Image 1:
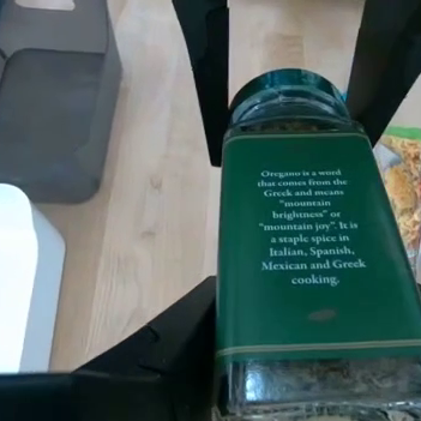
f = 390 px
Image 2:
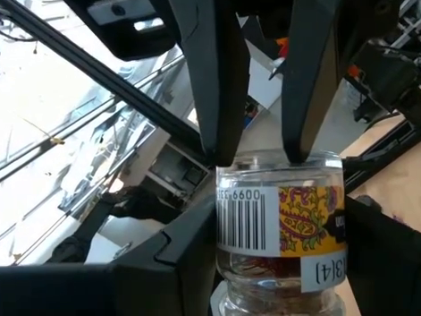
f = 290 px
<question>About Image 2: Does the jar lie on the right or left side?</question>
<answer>right</answer>
